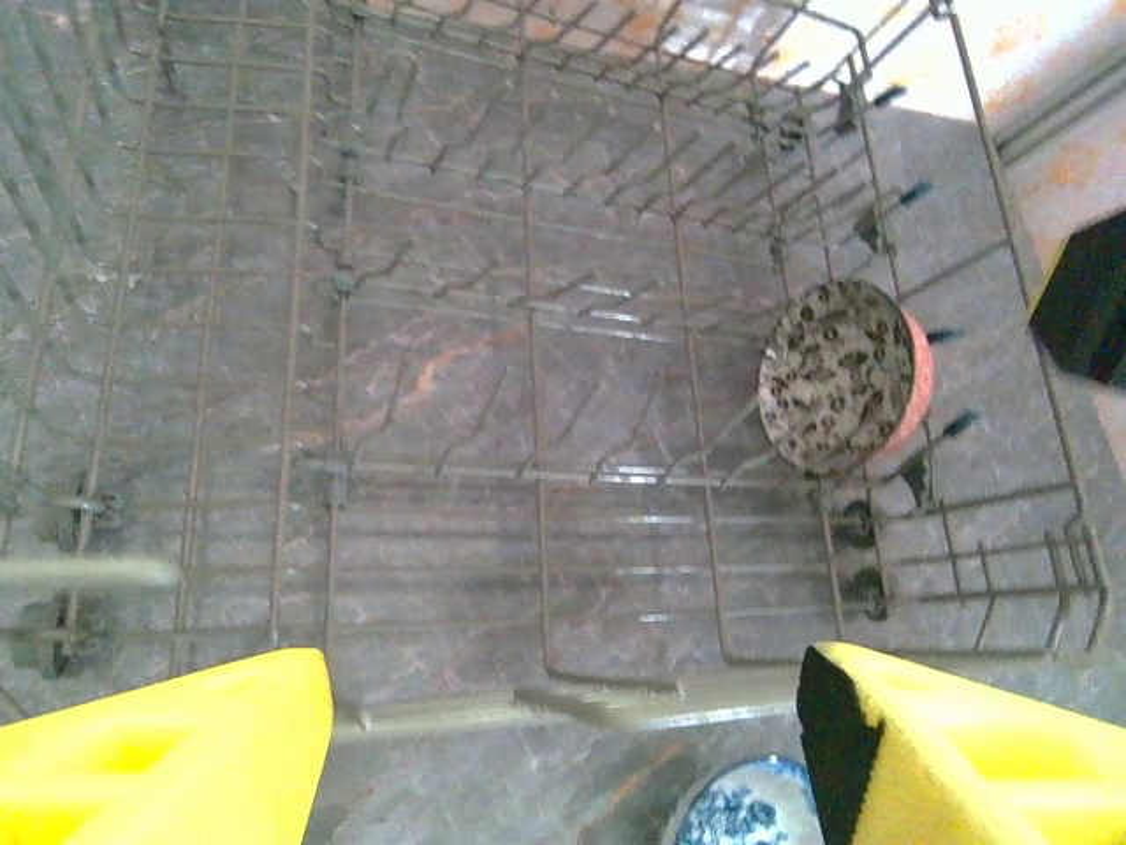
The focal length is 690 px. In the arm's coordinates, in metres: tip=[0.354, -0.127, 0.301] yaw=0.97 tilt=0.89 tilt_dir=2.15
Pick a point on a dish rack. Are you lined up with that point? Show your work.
Dish rack: pixel (396, 294)
Going straight down, the gripper lands at: (323, 681)
Offset right in the picture ≈ 0.019 m
Offset up in the picture ≈ 0.219 m
Picture right, in the arm's axes = (cos(yaw), sin(yaw)) = (cos(0.97), sin(0.97)) = (0.565, 0.825)
Picture up, in the arm's axes = (-sin(yaw), cos(yaw)) = (-0.825, 0.565)
Move = offset right × picture right + offset up × picture up = 0.019 × (0.565, 0.825) + 0.219 × (-0.825, 0.565) = (-0.170, 0.139) m
Goal = tip + move = (0.354, -0.127) + (-0.170, 0.139) = (0.184, 0.012) m
Distance to move = √((-0.170)² + 0.139²) = 0.220 m
Lined up (within 0.02 m)? 0.220 ≥ 0.02, so no
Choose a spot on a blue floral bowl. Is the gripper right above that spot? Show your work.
Blue floral bowl: pixel (757, 801)
Going straight down, the gripper lands at: (323, 681)
Offset right in the picture ≈ 0.240 m
Offset up in the picture ≈ -0.066 m
Picture right, in the arm's axes = (cos(yaw), sin(yaw)) = (cos(0.97), sin(0.97)) = (0.565, 0.825)
Picture up, in the arm's axes = (-sin(yaw), cos(yaw)) = (-0.825, 0.565)
Move = offset right × picture right + offset up × picture up = 0.240 × (0.565, 0.825) + (-0.066) × (-0.825, 0.565) = (0.190, 0.161) m
Goal = tip + move = (0.354, -0.127) + (0.190, 0.161) = (0.544, 0.034) m
Distance to move = √(0.190² + 0.161²) = 0.249 m
Lined up (within 0.02 m)? 0.249 ≥ 0.02, so no
